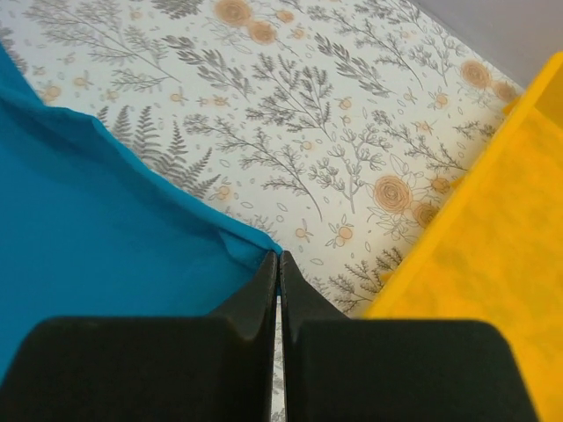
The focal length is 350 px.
17 cm: is pixel (54, 242) farther than that from the camera?
yep

Pick the farther one: pixel (263, 269) or pixel (180, 87). Tell me briefly.
Pixel (180, 87) is more distant.

Estimate, in the real 3D scene, the distance from pixel (8, 333) to pixel (164, 275). Tell me briefly.
Somewhere around 10.6 cm.

Pixel (388, 18) vs pixel (164, 275): is the first one farther from the camera?
yep

Estimate the true distance between pixel (69, 62) and pixel (388, 18). Tell me briefly.
That's roughly 35.3 cm.

